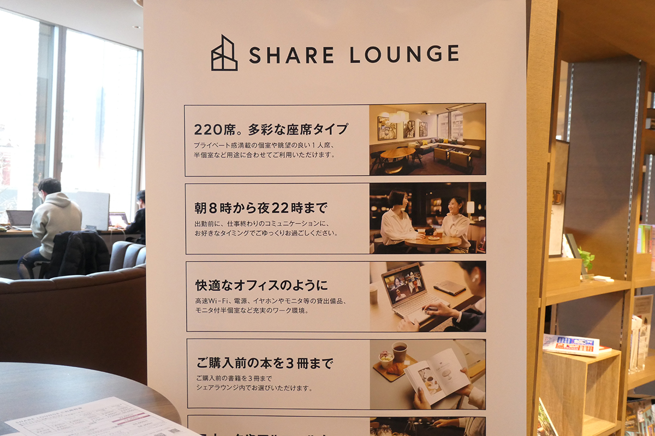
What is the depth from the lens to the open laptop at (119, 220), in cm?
779.9
